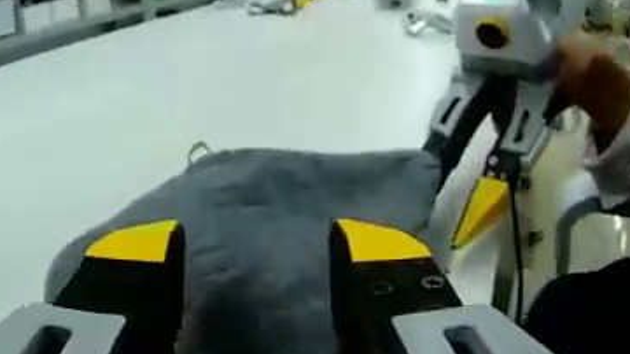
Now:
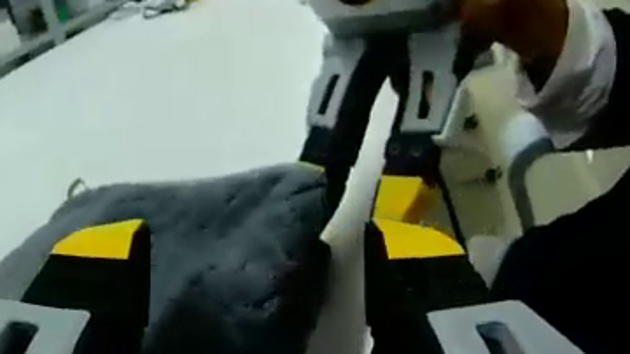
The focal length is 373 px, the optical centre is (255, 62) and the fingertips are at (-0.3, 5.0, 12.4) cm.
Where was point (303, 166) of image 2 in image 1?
[426, 154]
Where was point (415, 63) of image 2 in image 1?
[519, 102]
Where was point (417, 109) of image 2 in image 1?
[514, 135]
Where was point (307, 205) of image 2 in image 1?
[434, 180]
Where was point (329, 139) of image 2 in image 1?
[446, 144]
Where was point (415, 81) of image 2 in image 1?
[517, 115]
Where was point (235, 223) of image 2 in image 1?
[383, 184]
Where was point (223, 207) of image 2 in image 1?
[371, 171]
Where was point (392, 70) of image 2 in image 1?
[497, 106]
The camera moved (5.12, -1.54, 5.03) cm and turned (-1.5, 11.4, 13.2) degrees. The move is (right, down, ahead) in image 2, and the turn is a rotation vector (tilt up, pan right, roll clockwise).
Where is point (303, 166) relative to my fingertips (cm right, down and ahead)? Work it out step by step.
Match in image 1: (426, 154)
Lens distortion: too large to triangulate
Depth by eye ≈ 17.9 cm
Right of the camera ≈ 2.4 cm
Down from the camera ≈ 5.2 cm
From the fingertips = (right, down, depth) - fingertips = (2.4, 5.2, 17.9) - (-0.3, 5.0, 12.4) = (2.7, 0.2, 5.5) cm
Would the fingertips close on that exact spot? no
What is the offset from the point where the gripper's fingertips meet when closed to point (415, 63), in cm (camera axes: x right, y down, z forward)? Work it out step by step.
Match in image 1: (519, 102)
Lens distortion: too large to triangulate
Depth by eye ≈ 18.5 cm
Right of the camera ≈ 8.5 cm
Down from the camera ≈ 0.1 cm
From the fingertips = (right, down, depth) - fingertips = (8.5, 0.1, 18.5) - (-0.3, 5.0, 12.4) = (8.8, -4.9, 6.1) cm
Would the fingertips close on that exact spot? no
